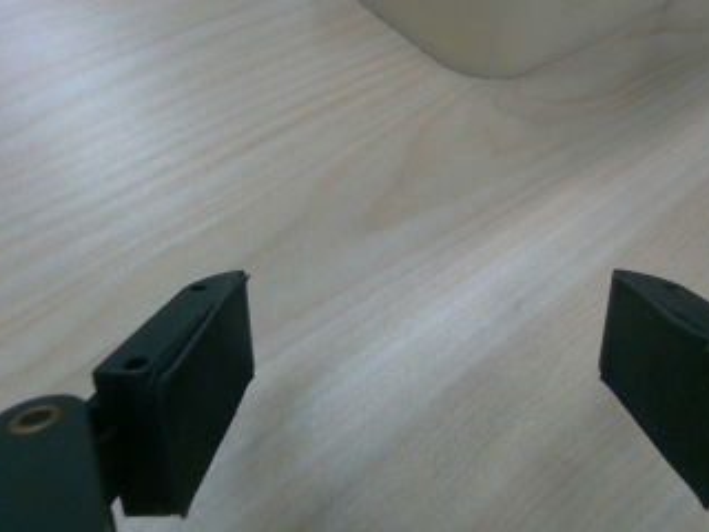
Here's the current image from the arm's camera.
camera range to pixel (289, 466) (mm): 112
camera-to-pixel (289, 400) distance (mm): 120
pixel (517, 216) depth value (mm): 150
z offset pixel (12, 25) from pixel (692, 216) (mm): 54
pixel (670, 382) vs pixel (322, 278) closest: pixel (670, 382)
real distance pixel (289, 466) to pixel (289, 400) (mm): 16
